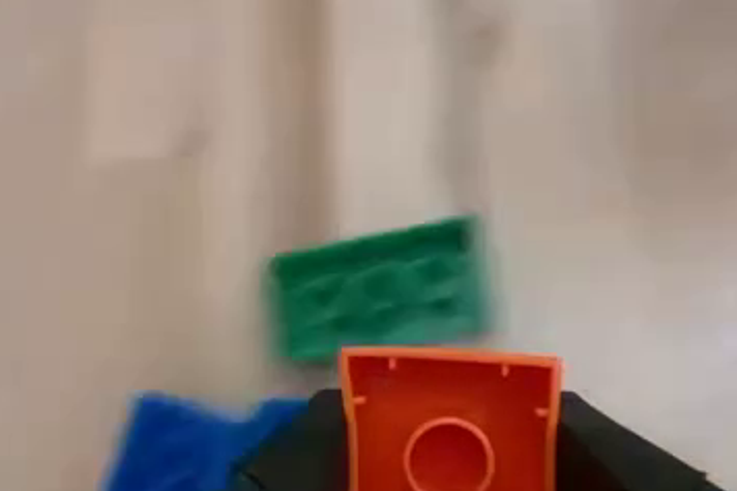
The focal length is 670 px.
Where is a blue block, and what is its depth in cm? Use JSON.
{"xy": [187, 444], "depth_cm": 19.7}
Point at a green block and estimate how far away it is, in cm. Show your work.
Location: (384, 289)
Endpoints: (274, 313), (480, 274)
Size in pixels = sqrt((480 - 274)^2 + (313 - 274)^2) = 210 px
Physical size: about 6.1 cm
Depth = focal length * physical size / size in pixels = 670 * 6.1 / 210 = 19.5 cm
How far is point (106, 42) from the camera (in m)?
0.253
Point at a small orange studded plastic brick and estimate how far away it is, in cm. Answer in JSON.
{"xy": [448, 409], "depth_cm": 9.5}
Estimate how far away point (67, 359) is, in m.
0.230
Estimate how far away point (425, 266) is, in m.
0.193
